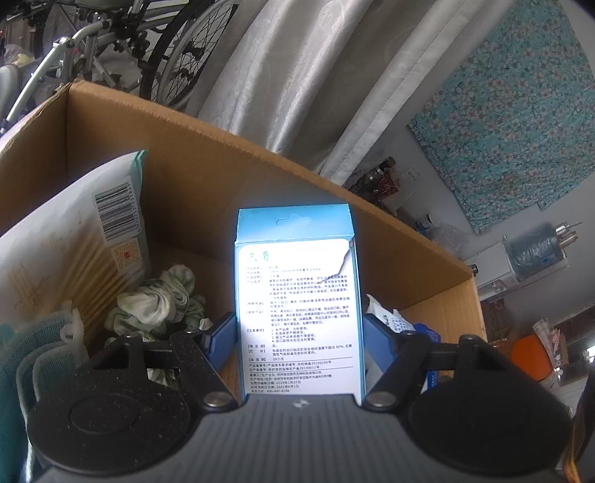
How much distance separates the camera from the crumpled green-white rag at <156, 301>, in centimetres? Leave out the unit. 13.9
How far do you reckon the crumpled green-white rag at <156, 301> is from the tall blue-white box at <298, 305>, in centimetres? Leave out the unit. 7.9
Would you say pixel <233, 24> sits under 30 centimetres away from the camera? Nope
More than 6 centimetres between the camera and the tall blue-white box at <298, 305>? Yep
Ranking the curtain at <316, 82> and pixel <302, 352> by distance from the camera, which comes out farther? curtain at <316, 82>
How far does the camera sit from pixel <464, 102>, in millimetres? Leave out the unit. 923
